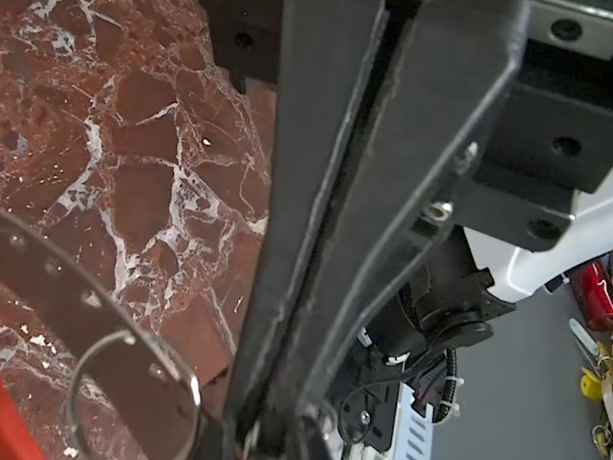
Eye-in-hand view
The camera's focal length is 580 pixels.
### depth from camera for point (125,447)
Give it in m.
0.40

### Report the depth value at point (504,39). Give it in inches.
4

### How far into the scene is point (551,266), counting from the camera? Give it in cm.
45

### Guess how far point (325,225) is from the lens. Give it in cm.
10

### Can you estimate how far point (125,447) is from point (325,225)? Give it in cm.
35

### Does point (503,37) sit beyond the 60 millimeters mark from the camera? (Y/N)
Y

